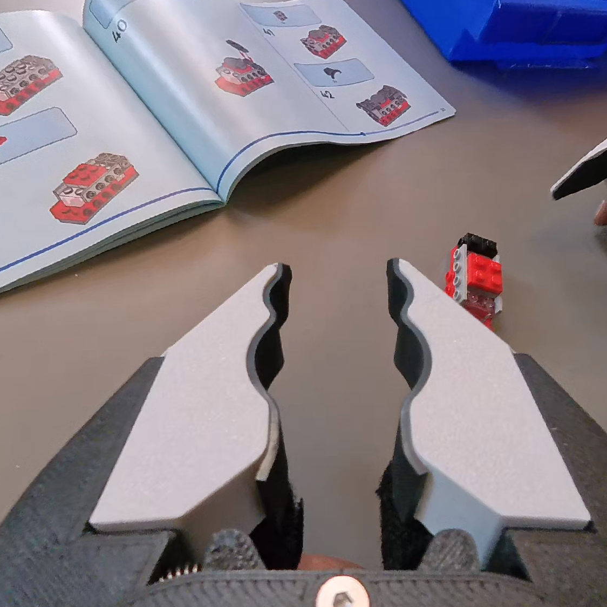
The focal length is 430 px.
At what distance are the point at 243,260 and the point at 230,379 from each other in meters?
0.109

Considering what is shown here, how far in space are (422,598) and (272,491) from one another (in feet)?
0.102

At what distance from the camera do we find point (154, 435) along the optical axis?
7.8 cm

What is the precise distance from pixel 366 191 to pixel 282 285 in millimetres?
124

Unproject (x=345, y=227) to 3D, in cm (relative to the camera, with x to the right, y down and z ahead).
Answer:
(2.1, -3.8, 21.4)

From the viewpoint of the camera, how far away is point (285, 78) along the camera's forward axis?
23.3 centimetres

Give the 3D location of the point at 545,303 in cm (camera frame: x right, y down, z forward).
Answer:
(13.0, 0.0, 22.2)

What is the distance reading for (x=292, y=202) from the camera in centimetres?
21.4

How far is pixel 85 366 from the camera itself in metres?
0.156

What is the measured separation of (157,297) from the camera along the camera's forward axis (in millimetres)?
175

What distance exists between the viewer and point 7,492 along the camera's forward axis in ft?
0.441

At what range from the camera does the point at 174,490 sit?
6.8 centimetres

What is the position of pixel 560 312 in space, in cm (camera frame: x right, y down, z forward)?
(13.7, 0.5, 22.1)

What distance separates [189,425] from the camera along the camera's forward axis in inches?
3.13

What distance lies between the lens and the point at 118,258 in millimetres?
179

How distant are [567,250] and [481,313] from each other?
103mm
